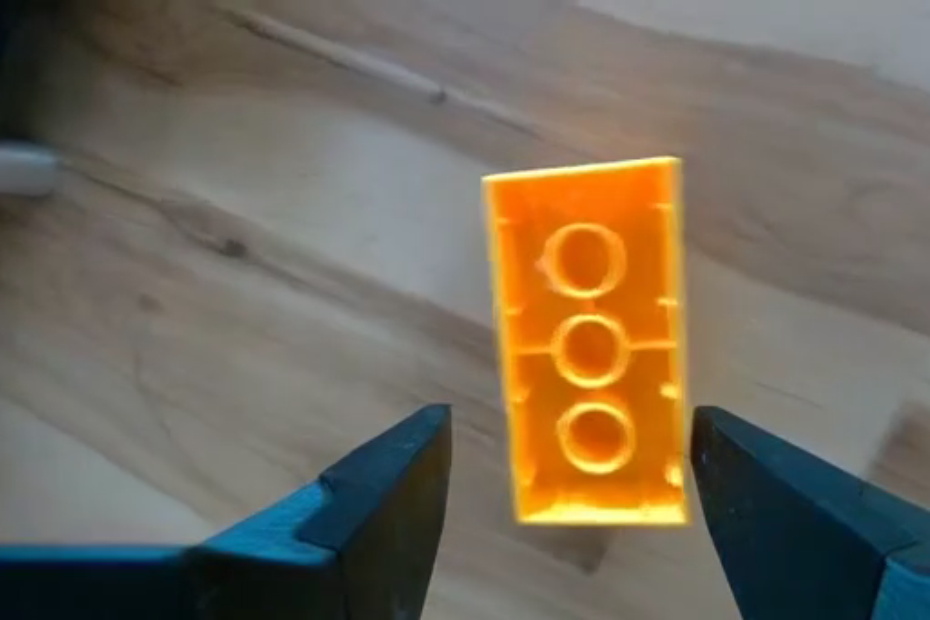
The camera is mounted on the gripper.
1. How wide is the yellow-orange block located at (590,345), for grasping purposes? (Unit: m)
Approx. 0.031 m
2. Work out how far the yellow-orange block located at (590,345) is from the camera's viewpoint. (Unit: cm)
Approx. 10.2 cm
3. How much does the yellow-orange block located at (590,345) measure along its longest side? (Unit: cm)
Approx. 6.2 cm
